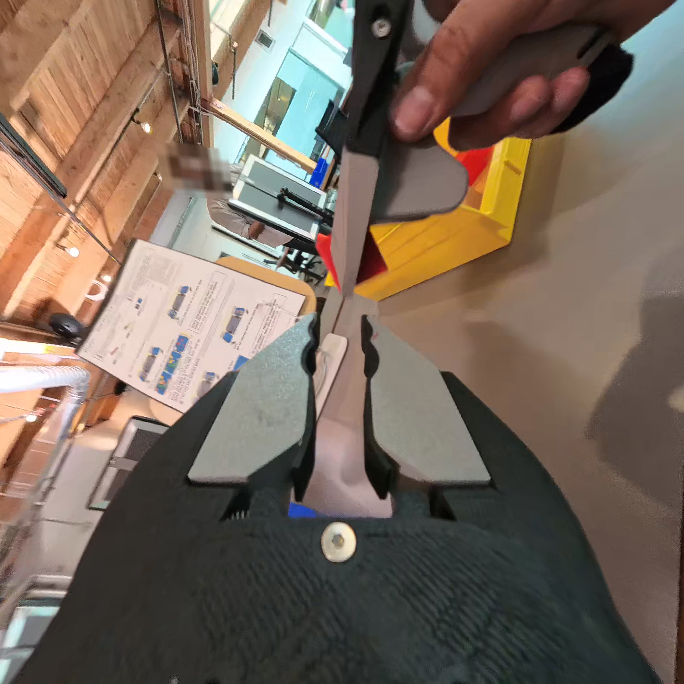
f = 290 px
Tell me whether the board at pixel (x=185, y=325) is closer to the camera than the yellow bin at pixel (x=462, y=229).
no
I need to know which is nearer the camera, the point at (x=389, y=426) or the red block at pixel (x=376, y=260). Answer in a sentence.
Measured from the camera, the closer of the point at (x=389, y=426) and the red block at pixel (x=376, y=260) is the point at (x=389, y=426).
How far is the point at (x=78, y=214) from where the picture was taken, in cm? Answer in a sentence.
Relative to the camera, the point at (x=78, y=214) sits at a depth of 399.4 cm.
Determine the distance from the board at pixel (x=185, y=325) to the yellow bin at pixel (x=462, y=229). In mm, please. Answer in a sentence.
The yellow bin at pixel (x=462, y=229) lies at a distance from the board at pixel (x=185, y=325) of about 514 mm.
